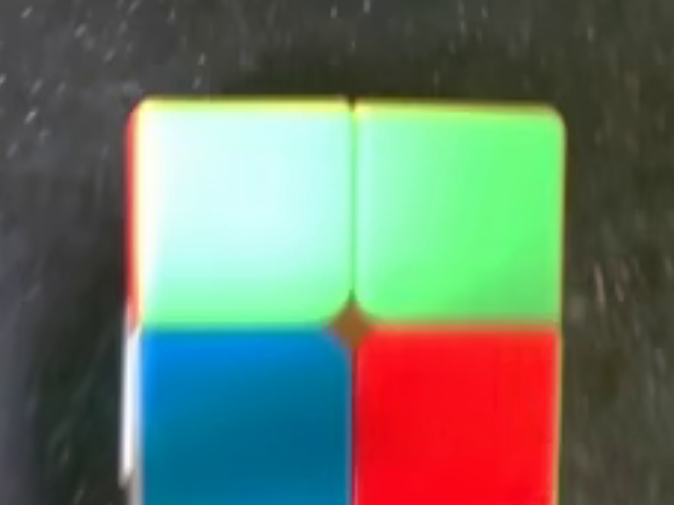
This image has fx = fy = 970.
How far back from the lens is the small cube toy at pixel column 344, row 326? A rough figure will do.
Roughly 11 centimeters.
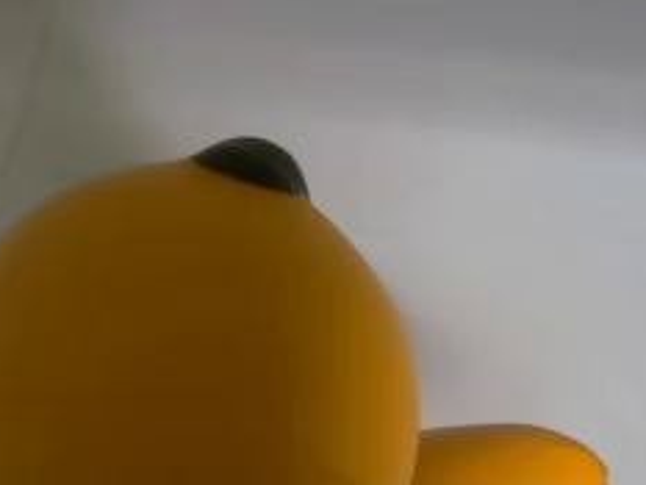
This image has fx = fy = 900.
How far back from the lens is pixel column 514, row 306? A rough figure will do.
Roughly 19 centimeters.
